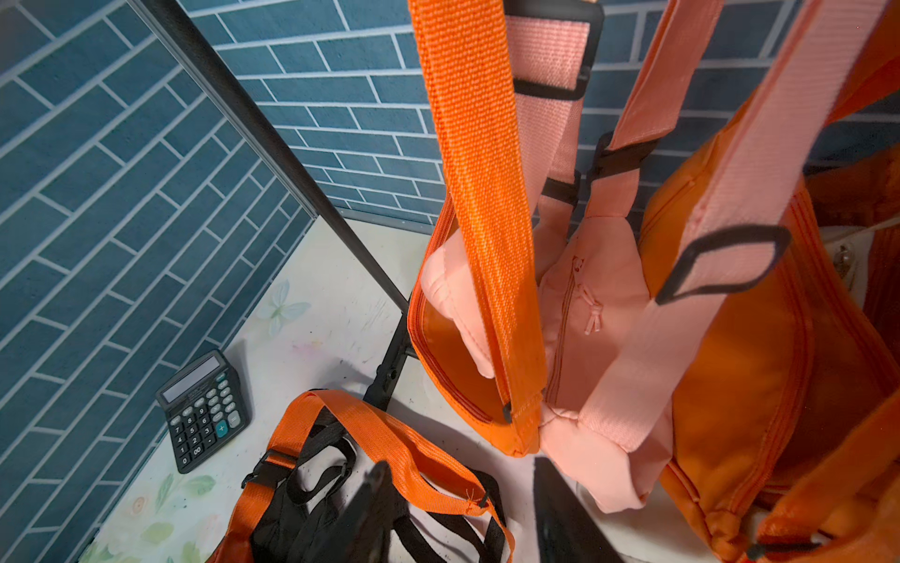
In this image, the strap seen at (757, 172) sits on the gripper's right.
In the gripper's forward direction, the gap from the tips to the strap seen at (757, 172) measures 3.9 cm.
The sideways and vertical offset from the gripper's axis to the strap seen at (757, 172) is 9.2 cm right and 7.5 cm up.
